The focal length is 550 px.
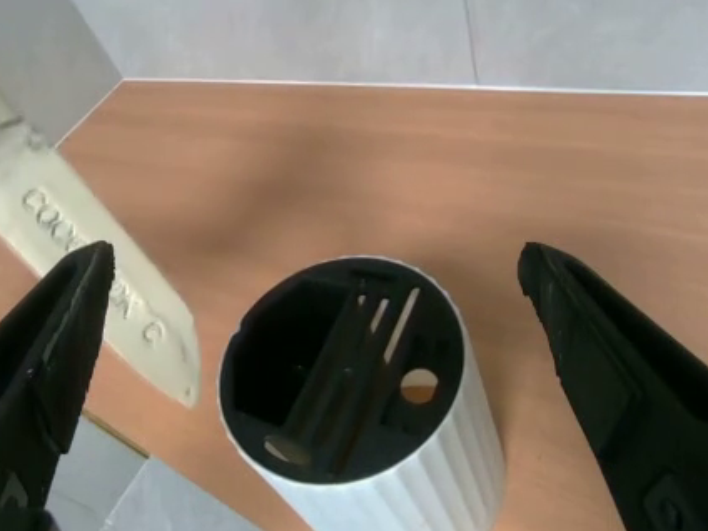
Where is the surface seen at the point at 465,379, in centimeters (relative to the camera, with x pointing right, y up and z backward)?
(5.5, -5.8, -28.4)

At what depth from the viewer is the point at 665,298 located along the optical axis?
1.552ft

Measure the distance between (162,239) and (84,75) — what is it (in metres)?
0.454

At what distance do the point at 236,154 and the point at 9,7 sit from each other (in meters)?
0.474

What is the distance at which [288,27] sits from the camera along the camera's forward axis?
710mm

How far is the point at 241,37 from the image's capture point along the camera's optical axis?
0.770 meters

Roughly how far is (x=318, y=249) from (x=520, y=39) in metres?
0.300

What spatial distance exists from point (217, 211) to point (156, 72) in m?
0.399

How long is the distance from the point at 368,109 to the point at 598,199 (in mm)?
313

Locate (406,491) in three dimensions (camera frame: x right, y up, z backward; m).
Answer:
(0.026, -0.115, -0.280)

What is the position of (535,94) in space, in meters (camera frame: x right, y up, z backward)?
(0.196, 0.188, -0.631)

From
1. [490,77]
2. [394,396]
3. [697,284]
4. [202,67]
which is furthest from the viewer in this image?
[202,67]

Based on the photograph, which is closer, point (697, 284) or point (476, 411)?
point (476, 411)

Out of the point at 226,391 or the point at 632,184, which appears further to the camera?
the point at 632,184

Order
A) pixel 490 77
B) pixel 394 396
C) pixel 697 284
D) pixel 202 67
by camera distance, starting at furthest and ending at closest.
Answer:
pixel 202 67 → pixel 490 77 → pixel 697 284 → pixel 394 396

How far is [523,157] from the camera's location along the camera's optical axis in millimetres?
602

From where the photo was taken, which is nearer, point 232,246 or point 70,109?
point 232,246

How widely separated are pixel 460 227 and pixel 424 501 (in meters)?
0.338

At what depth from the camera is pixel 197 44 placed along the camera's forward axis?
0.834 meters

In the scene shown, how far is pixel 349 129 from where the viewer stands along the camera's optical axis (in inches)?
28.69

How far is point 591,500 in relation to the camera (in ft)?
1.310

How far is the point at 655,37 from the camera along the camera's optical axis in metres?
0.519

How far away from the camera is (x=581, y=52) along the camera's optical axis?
1.835 feet
